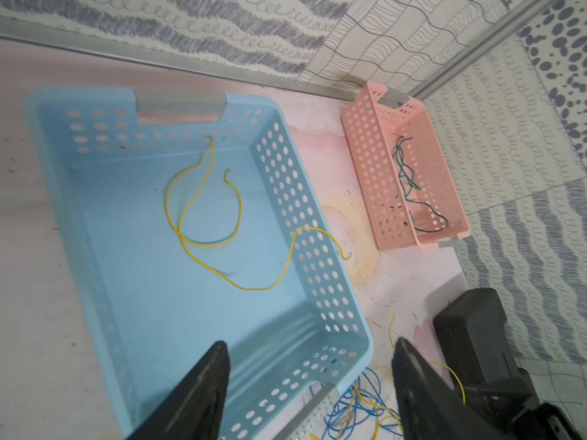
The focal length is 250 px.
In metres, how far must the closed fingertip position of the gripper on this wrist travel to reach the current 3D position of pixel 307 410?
0.157

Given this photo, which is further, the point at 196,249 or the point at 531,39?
the point at 531,39

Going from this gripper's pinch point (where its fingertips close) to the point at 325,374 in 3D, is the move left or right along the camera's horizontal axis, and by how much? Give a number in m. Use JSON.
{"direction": "right", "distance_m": 0.026}

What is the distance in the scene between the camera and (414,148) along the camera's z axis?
0.557 meters

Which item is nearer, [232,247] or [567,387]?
[232,247]

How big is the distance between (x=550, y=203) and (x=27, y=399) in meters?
0.813

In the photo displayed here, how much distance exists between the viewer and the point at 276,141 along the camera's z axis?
0.994 ft

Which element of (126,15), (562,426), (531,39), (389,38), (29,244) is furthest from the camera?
(531,39)

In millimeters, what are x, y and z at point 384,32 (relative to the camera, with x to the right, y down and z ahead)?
(164, -314, 424)

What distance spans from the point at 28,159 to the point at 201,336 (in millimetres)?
211

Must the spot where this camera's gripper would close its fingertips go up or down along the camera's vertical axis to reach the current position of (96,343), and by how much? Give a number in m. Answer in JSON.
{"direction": "down", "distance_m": 0.020}

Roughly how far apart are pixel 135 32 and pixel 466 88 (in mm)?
688

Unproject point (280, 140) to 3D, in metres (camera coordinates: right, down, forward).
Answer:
(-0.014, -0.090, 0.297)

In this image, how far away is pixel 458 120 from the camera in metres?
0.607

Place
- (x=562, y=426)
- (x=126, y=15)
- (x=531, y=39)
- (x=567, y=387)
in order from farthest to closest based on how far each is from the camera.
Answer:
(x=567, y=387), (x=531, y=39), (x=126, y=15), (x=562, y=426)

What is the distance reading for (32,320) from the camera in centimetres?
20.4

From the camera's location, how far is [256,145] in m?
0.335

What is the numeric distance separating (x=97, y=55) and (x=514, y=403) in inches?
23.28

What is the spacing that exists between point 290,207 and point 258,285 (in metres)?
0.096

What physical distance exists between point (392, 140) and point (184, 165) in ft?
1.538

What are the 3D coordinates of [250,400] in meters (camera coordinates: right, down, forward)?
(-0.042, 0.170, 0.256)

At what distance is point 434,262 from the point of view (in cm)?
52.5

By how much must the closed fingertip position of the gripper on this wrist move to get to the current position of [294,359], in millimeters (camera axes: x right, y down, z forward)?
(-4, 104, 197)

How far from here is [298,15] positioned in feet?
1.142

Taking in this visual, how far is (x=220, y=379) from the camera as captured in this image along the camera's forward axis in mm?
90

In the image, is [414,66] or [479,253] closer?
[414,66]

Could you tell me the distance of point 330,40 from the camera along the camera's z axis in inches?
16.00
